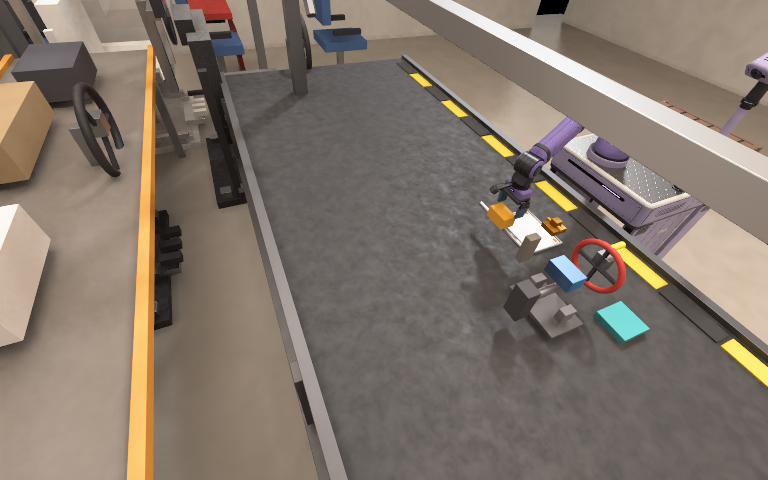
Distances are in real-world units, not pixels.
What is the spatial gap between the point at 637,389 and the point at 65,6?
4.025m

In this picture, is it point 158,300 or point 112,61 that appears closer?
point 158,300

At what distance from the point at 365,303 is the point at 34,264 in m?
1.142

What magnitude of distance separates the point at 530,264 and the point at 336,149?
3.677 ft

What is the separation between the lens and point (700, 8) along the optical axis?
5.132m

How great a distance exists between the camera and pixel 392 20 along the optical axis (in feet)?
18.432

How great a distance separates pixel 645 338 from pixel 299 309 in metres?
1.168

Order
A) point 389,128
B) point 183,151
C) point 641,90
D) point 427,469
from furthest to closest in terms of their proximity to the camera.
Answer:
1. point 641,90
2. point 183,151
3. point 389,128
4. point 427,469

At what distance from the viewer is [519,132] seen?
3856 mm

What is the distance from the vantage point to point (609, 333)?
1185 millimetres

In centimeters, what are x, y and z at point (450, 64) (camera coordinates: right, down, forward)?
(97.7, -257.7, 514.8)

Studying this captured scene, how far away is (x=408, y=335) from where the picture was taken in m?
1.135

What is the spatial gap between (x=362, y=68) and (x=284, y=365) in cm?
215.0

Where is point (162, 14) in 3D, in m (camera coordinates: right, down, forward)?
(-1.208, -1.230, 1.912)

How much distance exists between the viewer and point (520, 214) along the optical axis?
130.0cm

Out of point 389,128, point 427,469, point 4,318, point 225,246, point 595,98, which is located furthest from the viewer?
point 225,246

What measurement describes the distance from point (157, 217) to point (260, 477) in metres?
1.872

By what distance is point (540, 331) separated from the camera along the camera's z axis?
1.174 m

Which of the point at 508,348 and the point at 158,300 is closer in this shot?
the point at 508,348

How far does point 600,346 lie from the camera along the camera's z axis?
114.9 centimetres

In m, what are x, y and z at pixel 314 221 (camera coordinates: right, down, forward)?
(-0.292, -0.078, 1.475)

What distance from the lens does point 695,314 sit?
4.098 feet

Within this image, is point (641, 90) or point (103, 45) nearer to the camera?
point (103, 45)
